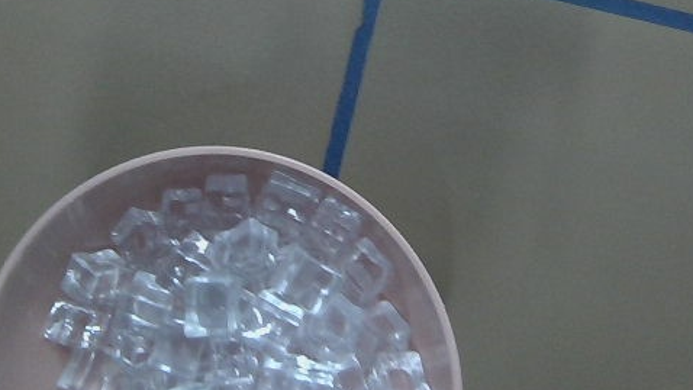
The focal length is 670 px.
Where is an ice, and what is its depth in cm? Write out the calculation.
Position in the image: (93, 277)
Edge pixels: (69, 264), (119, 286)
Size in the image = √((119 − 69)² + (286 − 264)²) = 55 px
Real size ≈ 2.6 cm
Depth = focal length × real size / size in the image = 670 × 2.6 / 55 = 31.7 cm
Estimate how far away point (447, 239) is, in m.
0.37
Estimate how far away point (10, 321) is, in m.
0.29
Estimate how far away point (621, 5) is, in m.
0.38
